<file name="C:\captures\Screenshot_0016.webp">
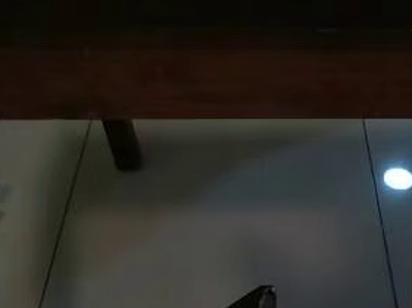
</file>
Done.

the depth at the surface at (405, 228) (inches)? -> About 41.2 inches
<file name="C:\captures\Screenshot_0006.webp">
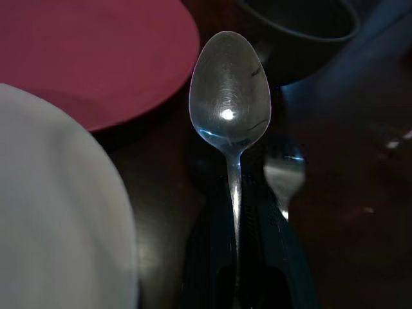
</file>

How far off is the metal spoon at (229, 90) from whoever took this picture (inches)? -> About 4.9 inches
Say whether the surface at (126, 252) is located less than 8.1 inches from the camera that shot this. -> Yes
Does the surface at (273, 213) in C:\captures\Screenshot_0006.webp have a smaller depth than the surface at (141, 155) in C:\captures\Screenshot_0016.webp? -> Yes
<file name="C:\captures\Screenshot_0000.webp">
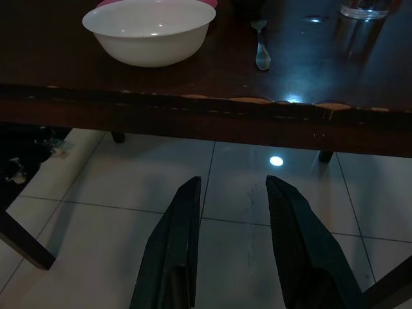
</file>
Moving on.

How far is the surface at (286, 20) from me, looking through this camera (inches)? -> About 16.3 inches
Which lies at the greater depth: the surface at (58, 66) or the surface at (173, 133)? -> The surface at (58, 66)
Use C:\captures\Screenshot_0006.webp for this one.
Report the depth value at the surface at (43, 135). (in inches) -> About 4.5 inches
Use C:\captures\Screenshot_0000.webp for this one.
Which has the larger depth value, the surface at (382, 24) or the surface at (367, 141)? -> The surface at (382, 24)
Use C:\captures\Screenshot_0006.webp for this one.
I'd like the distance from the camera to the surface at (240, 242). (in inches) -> About 3.1 inches
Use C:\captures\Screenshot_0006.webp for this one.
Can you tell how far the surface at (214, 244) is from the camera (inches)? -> About 2.7 inches
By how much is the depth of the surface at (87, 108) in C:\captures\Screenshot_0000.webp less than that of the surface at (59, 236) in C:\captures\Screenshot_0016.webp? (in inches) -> 32.9 inches
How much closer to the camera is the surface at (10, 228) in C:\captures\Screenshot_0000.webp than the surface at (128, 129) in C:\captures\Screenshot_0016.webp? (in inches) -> 17.7 inches
